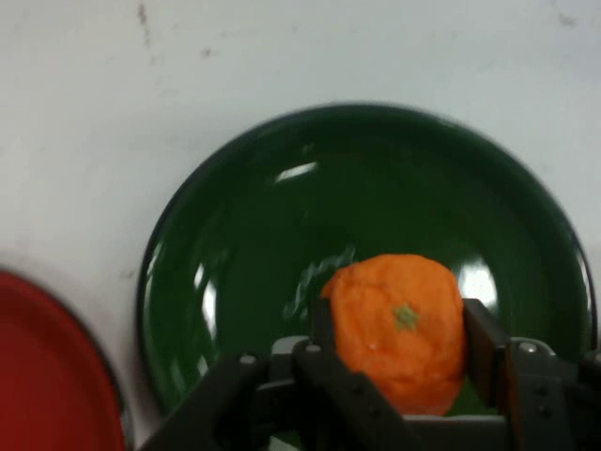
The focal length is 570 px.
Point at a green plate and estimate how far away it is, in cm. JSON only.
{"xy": [320, 190], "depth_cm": 33.0}
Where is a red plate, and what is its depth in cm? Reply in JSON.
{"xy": [61, 404], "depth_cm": 29.8}
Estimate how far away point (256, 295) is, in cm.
31.1
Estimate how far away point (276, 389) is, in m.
0.132
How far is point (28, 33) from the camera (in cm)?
40.5
